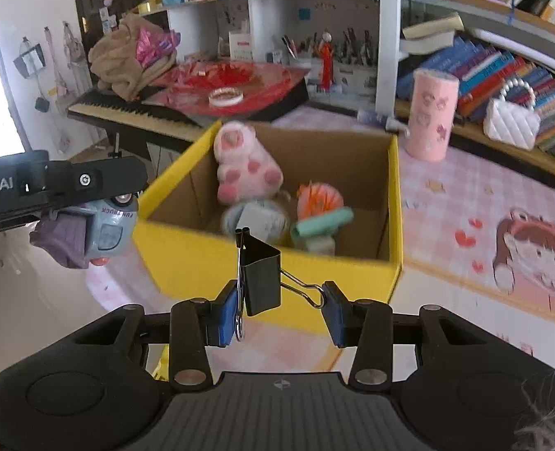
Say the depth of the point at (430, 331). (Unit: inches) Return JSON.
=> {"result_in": 2.8}
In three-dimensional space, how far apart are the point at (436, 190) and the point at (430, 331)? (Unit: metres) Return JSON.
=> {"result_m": 0.463}
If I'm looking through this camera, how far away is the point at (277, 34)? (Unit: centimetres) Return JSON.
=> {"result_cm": 84.8}
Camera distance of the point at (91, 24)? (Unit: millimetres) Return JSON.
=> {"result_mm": 1617}
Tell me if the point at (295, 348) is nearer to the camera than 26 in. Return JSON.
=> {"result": true}
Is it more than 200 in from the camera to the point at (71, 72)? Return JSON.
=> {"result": false}
